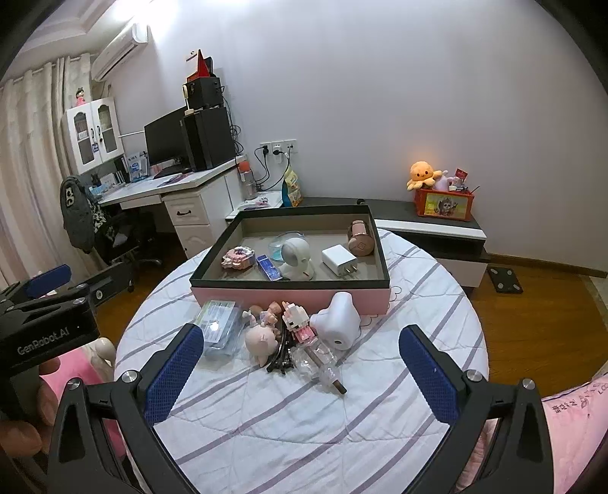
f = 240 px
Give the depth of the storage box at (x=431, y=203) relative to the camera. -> 1.084 m
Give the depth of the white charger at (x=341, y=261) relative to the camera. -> 0.364 m
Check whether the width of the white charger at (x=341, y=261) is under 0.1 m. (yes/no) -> yes
